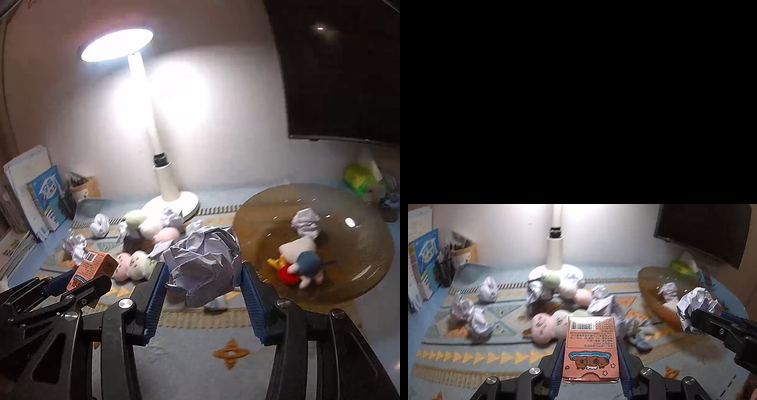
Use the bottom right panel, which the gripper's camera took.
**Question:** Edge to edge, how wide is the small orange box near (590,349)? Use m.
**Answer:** 0.038 metres.

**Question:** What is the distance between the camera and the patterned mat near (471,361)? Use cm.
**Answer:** 17.4 centimetres.

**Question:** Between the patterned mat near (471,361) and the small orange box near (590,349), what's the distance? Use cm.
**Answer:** 22.0 centimetres.

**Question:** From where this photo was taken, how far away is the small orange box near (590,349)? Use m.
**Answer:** 0.103 metres.

